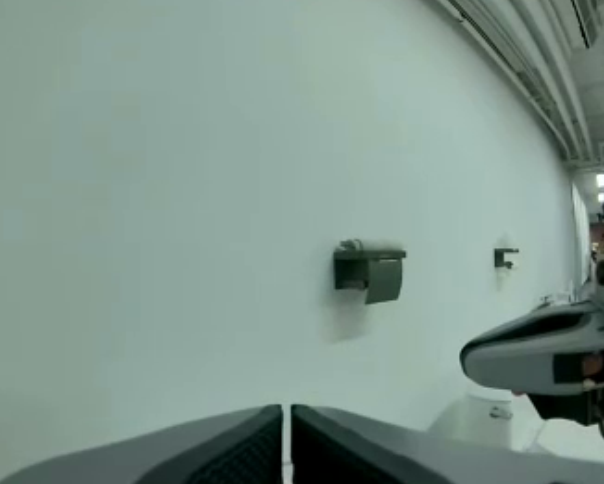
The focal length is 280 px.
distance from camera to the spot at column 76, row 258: 41.0 cm.
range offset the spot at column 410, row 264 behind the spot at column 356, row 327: 14.8 cm.
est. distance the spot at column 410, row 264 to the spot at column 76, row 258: 90.0 cm.
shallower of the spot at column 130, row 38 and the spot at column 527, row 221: The spot at column 130, row 38.
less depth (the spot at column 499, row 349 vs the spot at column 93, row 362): The spot at column 499, row 349.
